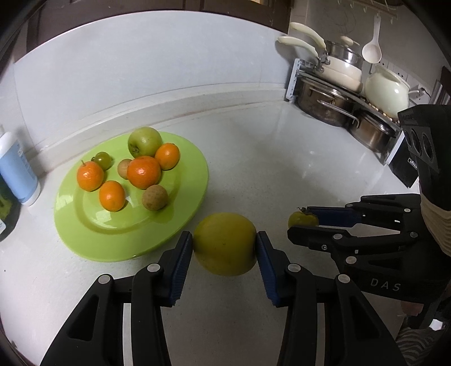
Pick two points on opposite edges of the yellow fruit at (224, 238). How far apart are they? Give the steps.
Real span ≈ 4.5 cm
Opposite edges: (224, 212), (225, 276)
Apparent span = √((225 - 224)² + (276 - 212)²) = 64 px
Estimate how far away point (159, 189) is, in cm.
17.3
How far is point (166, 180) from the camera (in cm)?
21.3
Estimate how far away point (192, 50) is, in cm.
26.9
